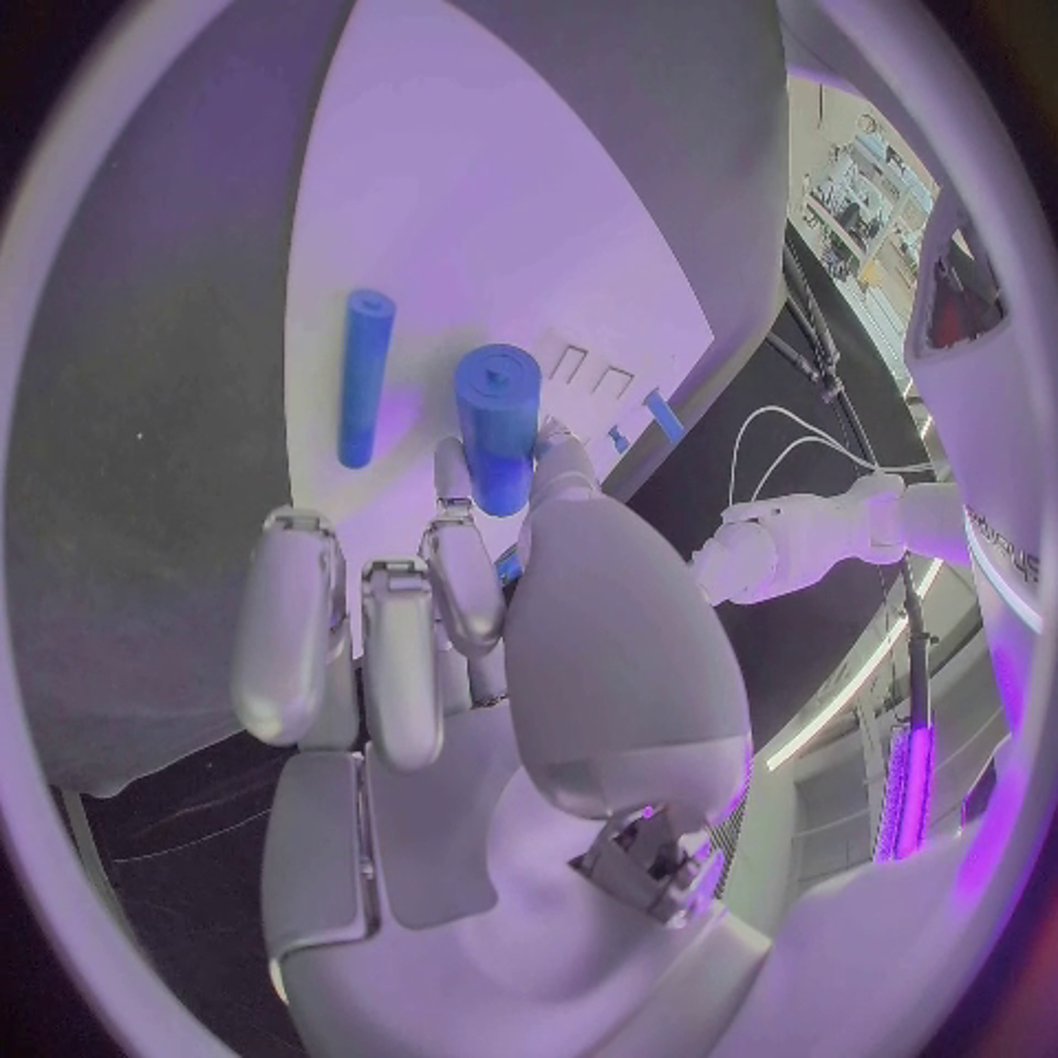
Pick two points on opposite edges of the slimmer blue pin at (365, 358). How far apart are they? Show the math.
True span ~ 4.9 cm
Endpoints: (353, 468), (373, 291)
Span in the image = sqrt((373 - 353)**2 + (468 - 291)**2) = 178 px
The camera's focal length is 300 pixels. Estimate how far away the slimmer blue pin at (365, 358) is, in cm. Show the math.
Depth = focal length * true span / span in the image = 300 * 4.9 / 178 = 8.3 cm
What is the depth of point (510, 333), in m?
0.120
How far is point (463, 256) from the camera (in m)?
0.081
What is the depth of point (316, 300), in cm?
6.3
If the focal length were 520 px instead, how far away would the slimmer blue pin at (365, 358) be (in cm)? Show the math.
Depth = focal length * true span / span in the image = 520 * 4.9 / 178 = 14.3 cm
